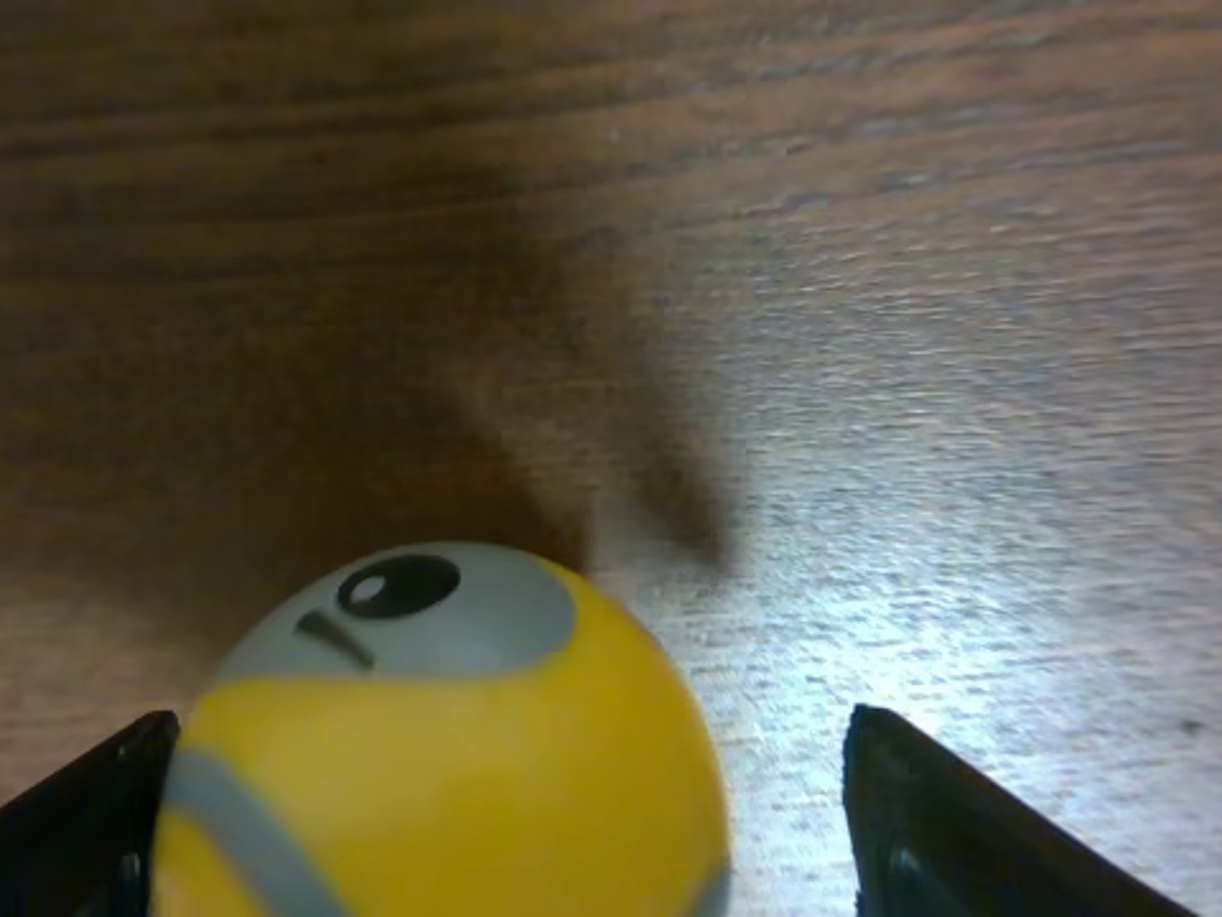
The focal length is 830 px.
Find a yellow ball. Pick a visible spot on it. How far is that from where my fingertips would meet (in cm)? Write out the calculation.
Where the fingertips would meet: pixel (492, 759), depth ≈ 9.5 cm
Yellow ball: pixel (446, 762), depth ≈ 6.7 cm
Ahead = object depth - fingertip depth = 6.7 - 9.5 = -2.8 cm
Right of the fingertips ≈ -0.4 cm
Down from the fingertips ≈ -1.0 cm
Straight-line distance = sqrt(ahead^2 + right^2 + down^2) = sqrt((-2.8)^2 + (-0.4)^2 + (-1.0)^2) = 3.0 cm
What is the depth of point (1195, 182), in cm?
9.5
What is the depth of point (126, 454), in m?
0.106
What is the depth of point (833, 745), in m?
0.123
